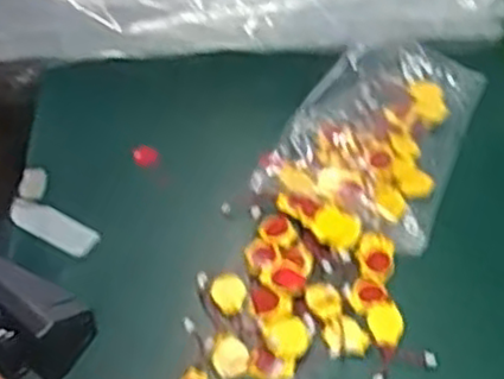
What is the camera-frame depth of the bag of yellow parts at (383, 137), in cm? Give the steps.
Edges: (467, 67), (397, 251)
Actual size across the view ≈ 13.7 cm
Size in pixels = √((467 - 397)² + (251 - 67)²) = 197 px
Focal length ≈ 810 px
Depth = focal length × actual size / size in pixels = 810 × 13.7 / 197 = 56.3 cm
